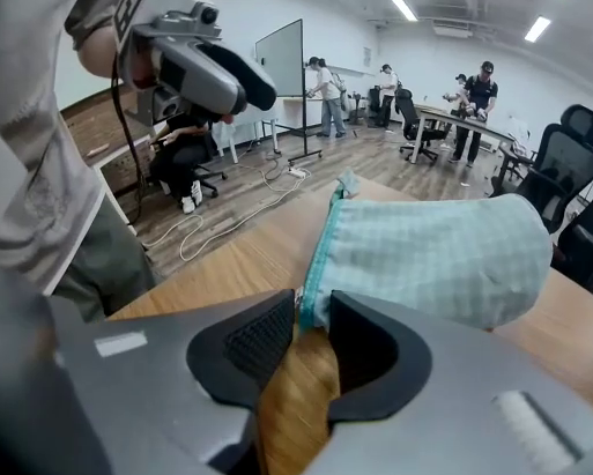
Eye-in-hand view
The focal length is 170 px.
point (357, 126) rearward offset from point (290, 66) ... 2.4 meters.
range to point (157, 156) ... 1.3 meters.
sensor-to-point (239, 59) distance ... 0.1 meters.
far object point (184, 255) vs point (291, 67) ... Point (291, 67).
camera range to point (405, 60) ... 2.7 meters.
real distance point (291, 67) to point (157, 156) ... 1.8 meters.
